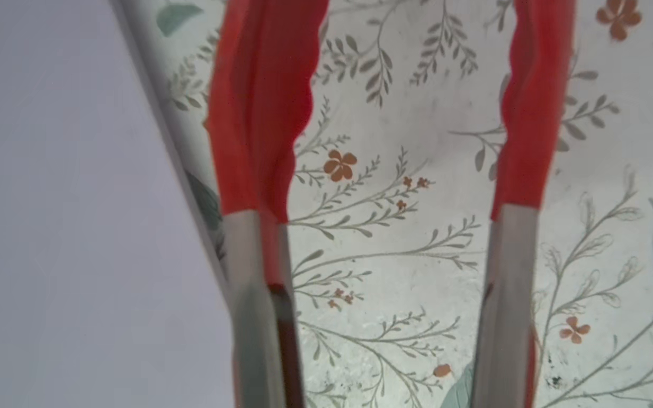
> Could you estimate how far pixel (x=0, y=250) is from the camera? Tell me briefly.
Estimated at 8.5 inches.
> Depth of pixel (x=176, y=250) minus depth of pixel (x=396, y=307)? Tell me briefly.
1.0 inches more distance.
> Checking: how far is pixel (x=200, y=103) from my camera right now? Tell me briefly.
It's about 7.2 inches away.
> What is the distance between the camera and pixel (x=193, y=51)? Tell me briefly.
It's roughly 7.1 inches from the lens.
